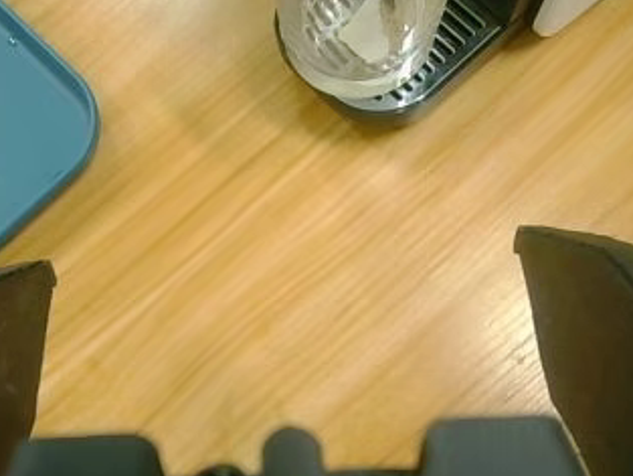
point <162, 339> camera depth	259 mm
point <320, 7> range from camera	218 mm
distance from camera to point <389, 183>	281 mm
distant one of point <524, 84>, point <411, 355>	Point <524, 84>
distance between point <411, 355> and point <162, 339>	109 mm
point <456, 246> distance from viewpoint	271 mm
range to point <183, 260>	271 mm
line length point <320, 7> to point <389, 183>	89 mm
